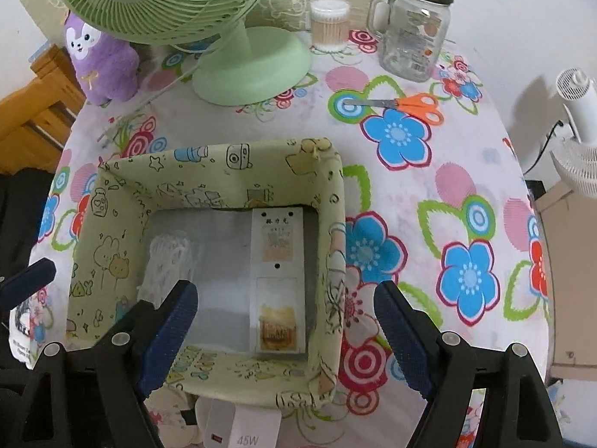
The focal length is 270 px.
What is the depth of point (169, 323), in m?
0.084
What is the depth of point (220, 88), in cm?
31.4
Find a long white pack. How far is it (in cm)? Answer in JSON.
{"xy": [278, 280], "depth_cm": 20.4}
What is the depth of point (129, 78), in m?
0.333
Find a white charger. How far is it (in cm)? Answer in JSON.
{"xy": [243, 432], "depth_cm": 14.4}
